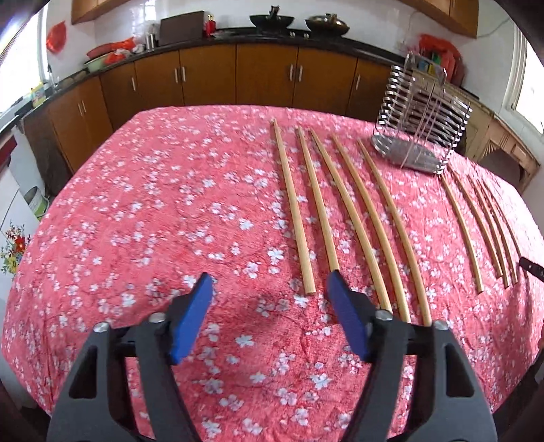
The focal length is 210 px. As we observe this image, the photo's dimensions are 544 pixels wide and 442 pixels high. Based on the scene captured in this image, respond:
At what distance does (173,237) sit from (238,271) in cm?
6.1

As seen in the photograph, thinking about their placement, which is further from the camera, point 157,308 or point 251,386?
point 157,308

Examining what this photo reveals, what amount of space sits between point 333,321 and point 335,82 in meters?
1.388

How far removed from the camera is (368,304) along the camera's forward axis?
0.078 meters

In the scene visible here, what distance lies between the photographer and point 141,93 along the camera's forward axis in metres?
1.103

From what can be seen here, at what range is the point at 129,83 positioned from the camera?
39.96 inches

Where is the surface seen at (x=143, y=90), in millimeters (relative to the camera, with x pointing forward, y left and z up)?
(1087, 918, 937)

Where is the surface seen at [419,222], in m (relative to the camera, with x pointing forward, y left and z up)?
(0.184, -0.158, -0.002)

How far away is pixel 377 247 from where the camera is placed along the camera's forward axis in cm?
16.2

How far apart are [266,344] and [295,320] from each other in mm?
24

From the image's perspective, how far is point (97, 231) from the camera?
0.492ft

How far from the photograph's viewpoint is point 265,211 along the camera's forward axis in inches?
7.05

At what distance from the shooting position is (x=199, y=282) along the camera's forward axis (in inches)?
3.83

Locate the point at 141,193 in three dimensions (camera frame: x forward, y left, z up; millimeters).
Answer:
(185, 133, 28)

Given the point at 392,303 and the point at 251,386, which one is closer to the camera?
the point at 251,386

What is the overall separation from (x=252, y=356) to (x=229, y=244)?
8.2 cm

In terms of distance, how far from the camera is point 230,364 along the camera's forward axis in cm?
10.1

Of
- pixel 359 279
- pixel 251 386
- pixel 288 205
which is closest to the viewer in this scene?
pixel 251 386

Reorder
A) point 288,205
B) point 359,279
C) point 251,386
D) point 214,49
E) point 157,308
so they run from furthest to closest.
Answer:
1. point 214,49
2. point 288,205
3. point 359,279
4. point 157,308
5. point 251,386

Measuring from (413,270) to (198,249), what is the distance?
6.94 inches

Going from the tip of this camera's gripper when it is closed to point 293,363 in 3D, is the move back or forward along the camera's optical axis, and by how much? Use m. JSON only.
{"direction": "back", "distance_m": 0.027}

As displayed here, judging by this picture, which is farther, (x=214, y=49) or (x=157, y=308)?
(x=214, y=49)

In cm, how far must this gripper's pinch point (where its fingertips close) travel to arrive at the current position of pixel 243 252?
3.2

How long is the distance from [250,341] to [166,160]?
0.704 feet

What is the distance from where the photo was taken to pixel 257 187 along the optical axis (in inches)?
7.80

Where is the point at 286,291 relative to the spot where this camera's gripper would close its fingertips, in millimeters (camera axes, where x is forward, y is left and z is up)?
(4, -10, -13)

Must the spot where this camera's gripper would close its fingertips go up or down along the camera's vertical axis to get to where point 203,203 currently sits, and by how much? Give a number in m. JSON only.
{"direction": "up", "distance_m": 0.051}
